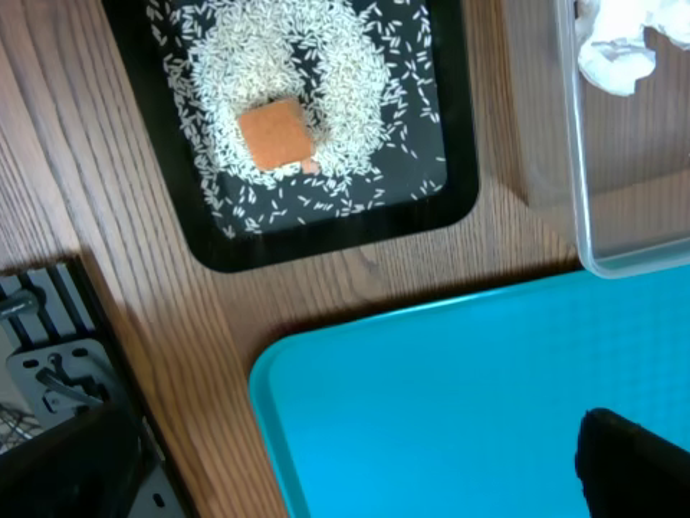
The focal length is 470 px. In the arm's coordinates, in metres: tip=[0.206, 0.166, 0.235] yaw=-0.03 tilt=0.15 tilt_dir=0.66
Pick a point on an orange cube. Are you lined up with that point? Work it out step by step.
Orange cube: at (278, 133)
Where the gripper would land: (317, 184)
Gap right in the picture ≈ -0.024 m
Gap up in the picture ≈ 0.036 m
Picture right, in the arm's axes = (cos(yaw), sin(yaw)) = (cos(-0.03), sin(-0.03)) = (1.000, -0.030)
Picture up, in the arm's axes = (-sin(yaw), cos(yaw)) = (0.030, 1.000)
Move = gap right * picture right + gap up * picture up = -0.024 * (1.000, -0.030) + 0.036 * (0.030, 1.000) = (-0.023, 0.037) m
Target = tip + move = (0.206, 0.166) + (-0.023, 0.037) = (0.183, 0.203) m
Distance to move = sqrt((-0.023)^2 + 0.037^2) = 0.044 m
Lined up (within 0.02 m)? 0.044 >= 0.02, so no
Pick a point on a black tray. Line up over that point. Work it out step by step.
Black tray: at (329, 245)
Where the gripper would land: (317, 184)
Gap right in the picture ≈ 0.007 m
Gap up in the picture ≈ -0.040 m
Picture right, in the arm's axes = (cos(yaw), sin(yaw)) = (cos(-0.03), sin(-0.03)) = (1.000, -0.030)
Picture up, in the arm's axes = (-sin(yaw), cos(yaw)) = (0.030, 1.000)
Move = gap right * picture right + gap up * picture up = 0.007 * (1.000, -0.030) + (-0.040) * (0.030, 1.000) = (0.006, -0.040) m
Target = tip + move = (0.206, 0.166) + (0.006, -0.040) = (0.212, 0.126) m
Distance to move = sqrt(0.006^2 + (-0.040)^2) = 0.040 m
Lined up already (within 0.02 m)? 0.040 >= 0.02, so no
